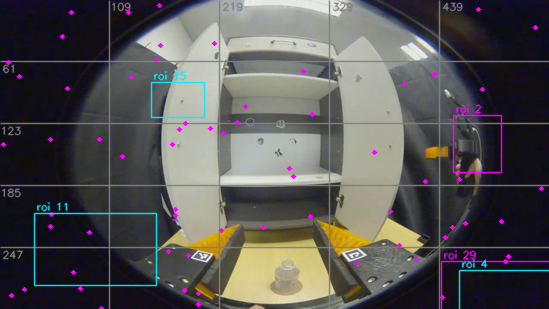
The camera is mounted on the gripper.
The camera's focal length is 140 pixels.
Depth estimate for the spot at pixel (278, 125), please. 73.8 centimetres
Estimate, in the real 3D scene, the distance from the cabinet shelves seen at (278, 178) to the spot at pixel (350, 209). 31.7 centimetres
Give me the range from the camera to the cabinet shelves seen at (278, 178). 54.8 centimetres
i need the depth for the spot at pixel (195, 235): 25.3 centimetres
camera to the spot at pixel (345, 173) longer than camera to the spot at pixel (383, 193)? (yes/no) yes
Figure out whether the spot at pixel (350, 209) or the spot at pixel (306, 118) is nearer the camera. the spot at pixel (350, 209)
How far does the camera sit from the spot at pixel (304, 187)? 75.0 centimetres
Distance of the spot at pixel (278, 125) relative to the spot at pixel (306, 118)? 17.0 centimetres
